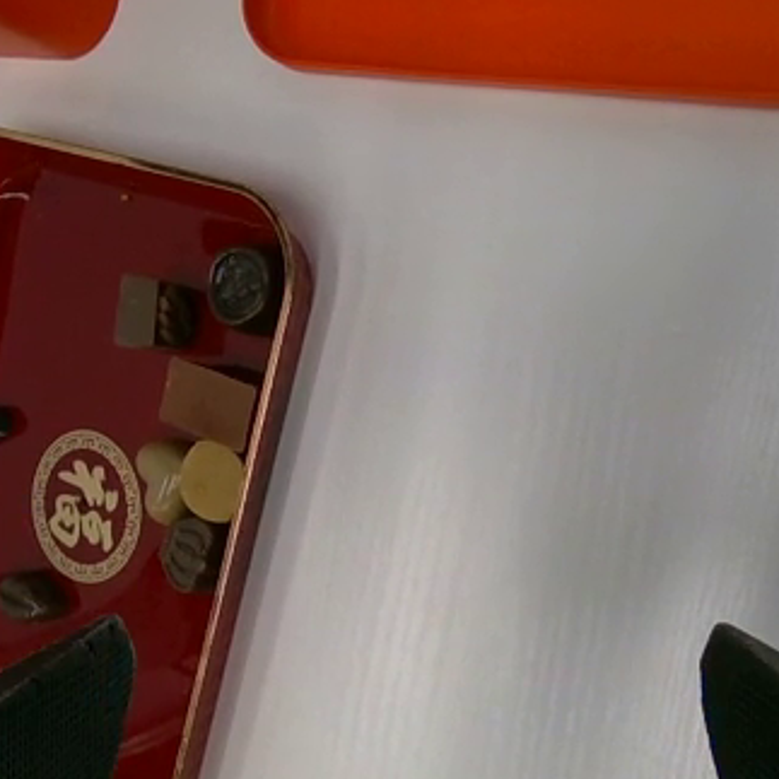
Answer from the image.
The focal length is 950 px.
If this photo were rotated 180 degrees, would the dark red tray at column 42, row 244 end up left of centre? No.
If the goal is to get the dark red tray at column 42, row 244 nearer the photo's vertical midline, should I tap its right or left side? Left.
